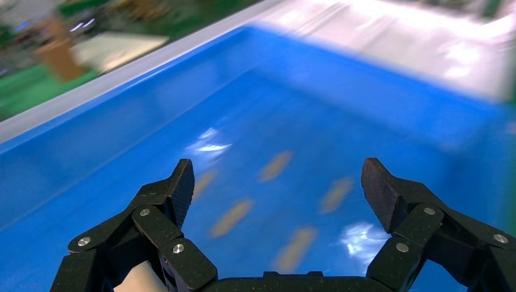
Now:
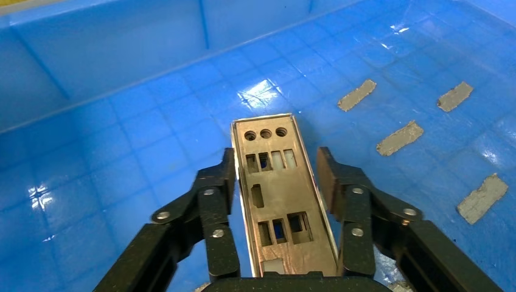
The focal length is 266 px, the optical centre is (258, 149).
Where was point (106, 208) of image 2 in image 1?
out of view
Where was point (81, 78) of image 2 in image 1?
out of view
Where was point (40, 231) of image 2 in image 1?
out of view
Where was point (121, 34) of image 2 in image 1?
out of view
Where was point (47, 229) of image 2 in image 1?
out of view
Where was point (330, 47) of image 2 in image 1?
[168, 144]
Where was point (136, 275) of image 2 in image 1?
on the gripper
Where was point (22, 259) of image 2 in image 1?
out of view
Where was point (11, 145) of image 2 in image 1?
out of view
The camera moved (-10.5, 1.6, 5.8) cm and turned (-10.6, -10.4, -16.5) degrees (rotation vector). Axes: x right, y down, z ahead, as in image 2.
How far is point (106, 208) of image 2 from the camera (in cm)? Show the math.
Same point in image 1: out of view, so can't triangulate
Depth by eye: about 16.5 cm
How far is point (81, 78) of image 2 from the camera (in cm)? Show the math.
Same point in image 1: out of view, so can't triangulate
Depth by eye: about 19.4 cm
